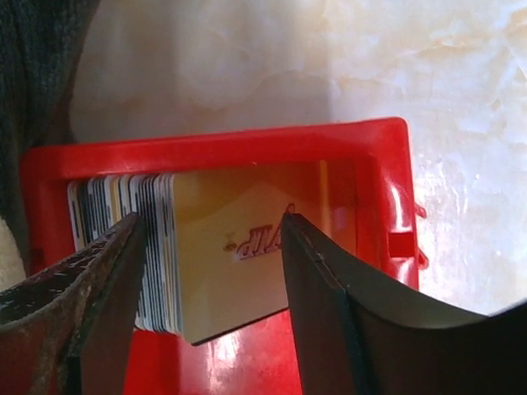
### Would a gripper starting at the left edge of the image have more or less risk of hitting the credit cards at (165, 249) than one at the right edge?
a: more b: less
a

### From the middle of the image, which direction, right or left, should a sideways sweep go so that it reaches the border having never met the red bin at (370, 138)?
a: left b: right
a

